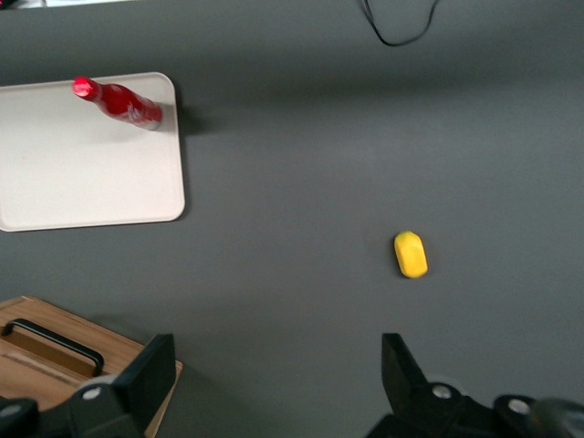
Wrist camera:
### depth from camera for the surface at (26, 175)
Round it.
roughly 66cm

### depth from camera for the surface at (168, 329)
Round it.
roughly 67cm

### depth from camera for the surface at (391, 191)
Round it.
roughly 63cm

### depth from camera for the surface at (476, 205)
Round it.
roughly 62cm

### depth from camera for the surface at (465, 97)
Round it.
roughly 61cm

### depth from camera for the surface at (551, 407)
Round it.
roughly 10cm

